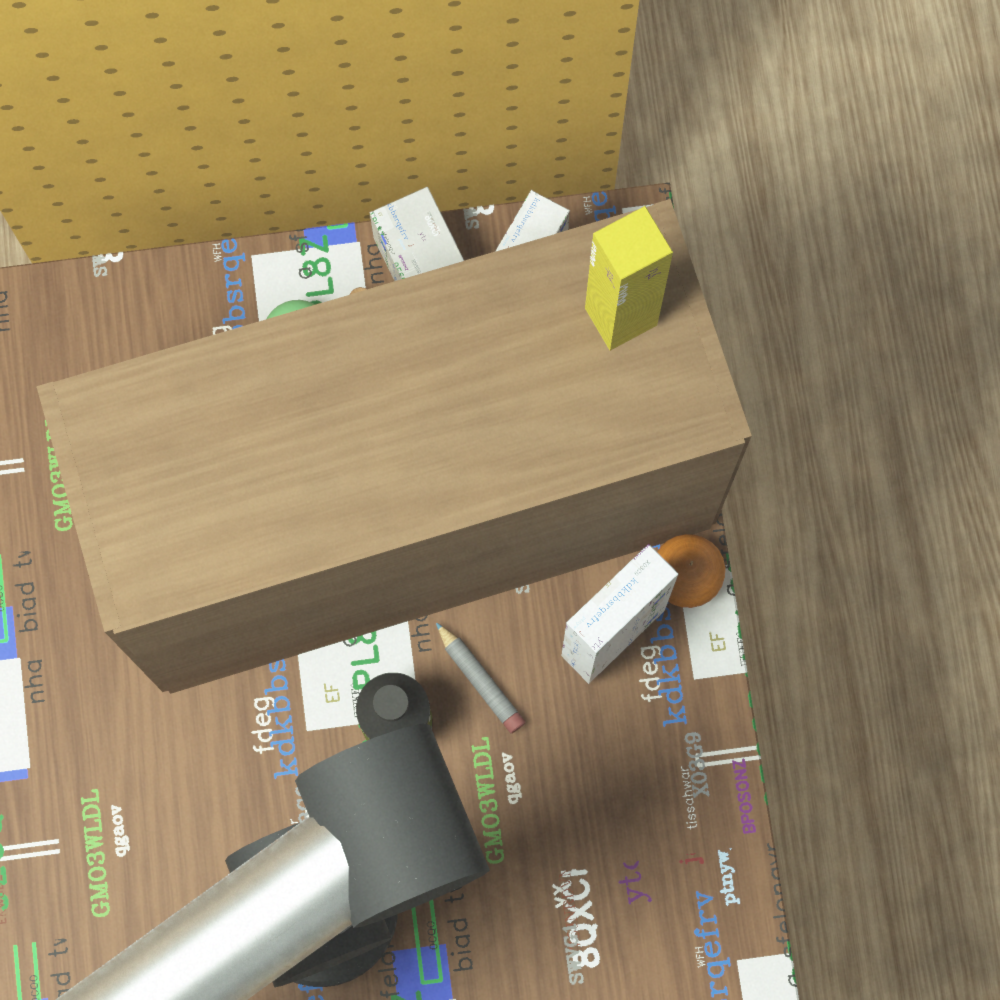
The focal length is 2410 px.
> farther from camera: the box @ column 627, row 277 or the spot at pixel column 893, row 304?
The spot at pixel column 893, row 304
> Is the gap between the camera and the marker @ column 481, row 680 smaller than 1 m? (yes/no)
No
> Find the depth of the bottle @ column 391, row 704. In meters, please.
2.06 m
